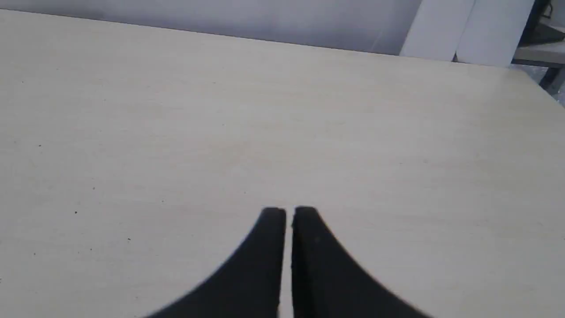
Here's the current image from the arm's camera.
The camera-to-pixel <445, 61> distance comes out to 74.1 cm.
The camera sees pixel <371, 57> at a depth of 70.1 cm.
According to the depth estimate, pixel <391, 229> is 36.2 cm from the camera.
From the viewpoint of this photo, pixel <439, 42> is 72.1 cm away.
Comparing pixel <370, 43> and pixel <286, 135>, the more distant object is pixel <370, 43>.
